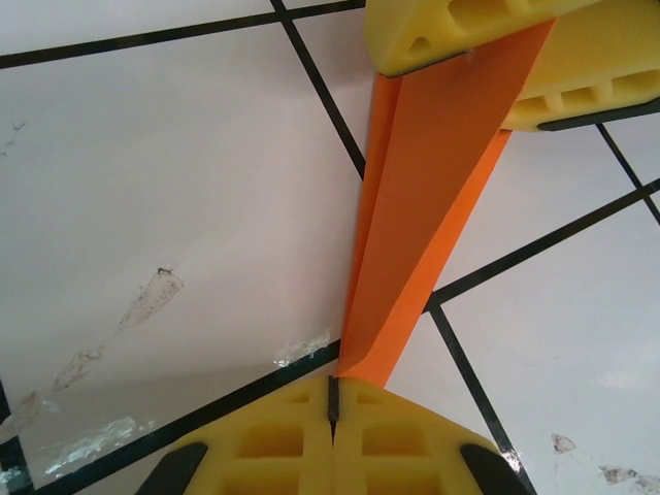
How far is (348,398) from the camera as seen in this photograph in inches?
3.13

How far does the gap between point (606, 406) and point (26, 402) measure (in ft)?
0.48

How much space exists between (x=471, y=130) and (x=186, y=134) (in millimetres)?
73

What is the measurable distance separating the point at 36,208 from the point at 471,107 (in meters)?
0.10

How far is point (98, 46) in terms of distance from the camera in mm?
110

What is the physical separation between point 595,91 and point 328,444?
0.334ft

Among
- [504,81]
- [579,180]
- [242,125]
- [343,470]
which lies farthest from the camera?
[579,180]

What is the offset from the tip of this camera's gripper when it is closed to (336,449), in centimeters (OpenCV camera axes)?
(0.0, -0.4, -3.1)

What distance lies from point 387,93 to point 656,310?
0.11 metres

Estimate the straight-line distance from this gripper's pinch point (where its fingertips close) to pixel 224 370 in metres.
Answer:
0.03

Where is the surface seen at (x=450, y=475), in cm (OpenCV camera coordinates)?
(1.7, 3.2, 5.7)

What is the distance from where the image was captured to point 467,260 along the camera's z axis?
0.393ft

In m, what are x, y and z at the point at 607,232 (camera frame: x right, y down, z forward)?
(0.095, -0.006, 0.138)

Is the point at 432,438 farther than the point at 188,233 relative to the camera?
No

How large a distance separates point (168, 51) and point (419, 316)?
102 mm

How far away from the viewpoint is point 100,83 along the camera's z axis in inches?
4.21

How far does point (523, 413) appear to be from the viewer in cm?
11.0

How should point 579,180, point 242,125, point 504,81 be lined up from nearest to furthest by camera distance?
1. point 504,81
2. point 242,125
3. point 579,180

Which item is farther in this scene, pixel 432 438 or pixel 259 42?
pixel 259 42

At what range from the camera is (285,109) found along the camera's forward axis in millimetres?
119

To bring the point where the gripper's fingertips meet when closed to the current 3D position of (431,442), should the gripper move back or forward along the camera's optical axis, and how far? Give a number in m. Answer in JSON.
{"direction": "back", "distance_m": 0.029}

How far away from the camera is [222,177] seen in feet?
0.35

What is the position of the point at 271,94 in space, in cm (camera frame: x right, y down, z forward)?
(-1.7, -4.6, 11.9)

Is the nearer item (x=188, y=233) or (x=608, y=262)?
(x=188, y=233)

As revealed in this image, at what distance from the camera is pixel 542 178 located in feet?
0.45

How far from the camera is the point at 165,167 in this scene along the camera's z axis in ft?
0.34

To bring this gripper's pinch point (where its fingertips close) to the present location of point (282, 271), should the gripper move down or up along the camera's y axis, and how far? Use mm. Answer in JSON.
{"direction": "up", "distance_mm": 29}
